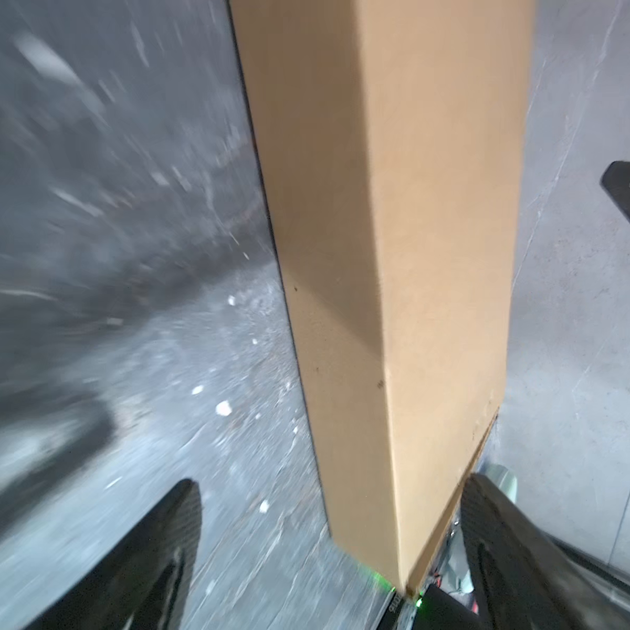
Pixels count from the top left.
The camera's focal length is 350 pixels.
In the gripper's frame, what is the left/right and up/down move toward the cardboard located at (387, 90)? right: 1.6 cm, up: 9.2 cm
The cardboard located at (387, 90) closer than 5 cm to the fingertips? nope
